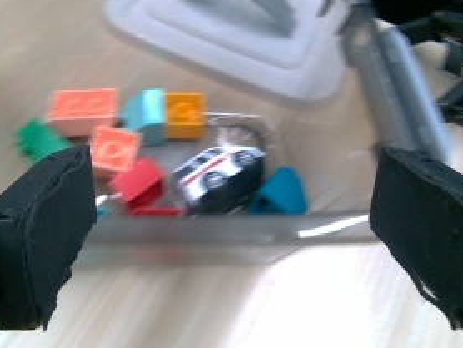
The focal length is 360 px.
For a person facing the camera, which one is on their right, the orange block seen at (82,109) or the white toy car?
The orange block

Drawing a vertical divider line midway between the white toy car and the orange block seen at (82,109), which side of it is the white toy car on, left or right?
Right

